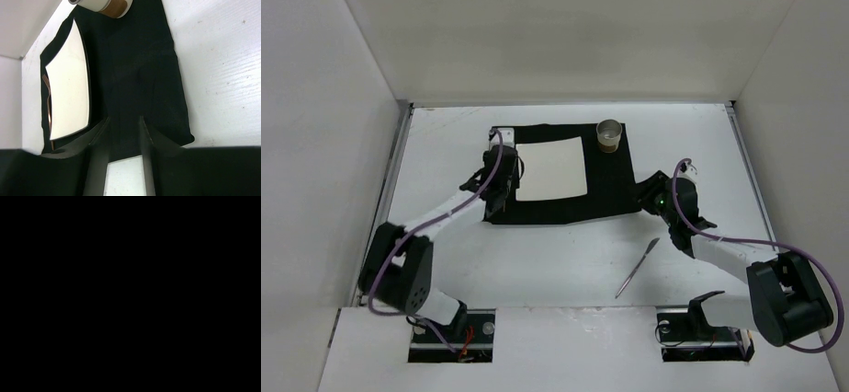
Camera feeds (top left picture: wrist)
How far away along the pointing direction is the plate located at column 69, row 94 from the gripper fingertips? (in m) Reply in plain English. The plate located at column 69, row 94: 0.150 m.
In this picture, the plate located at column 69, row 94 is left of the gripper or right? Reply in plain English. Left!
